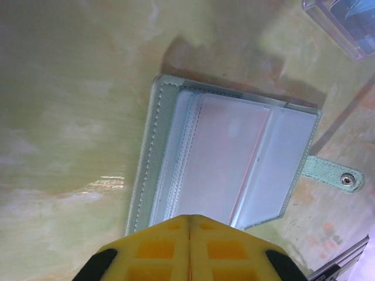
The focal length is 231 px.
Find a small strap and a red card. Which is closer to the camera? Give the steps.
Small strap: pixel (334, 174), depth: about 20.3 cm
Red card: pixel (225, 158), depth: about 13.1 cm
Depths: 13.1 < 20.3
Closer to the camera: red card
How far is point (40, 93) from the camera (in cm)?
7.8
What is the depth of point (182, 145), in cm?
10.9
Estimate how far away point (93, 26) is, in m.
0.080
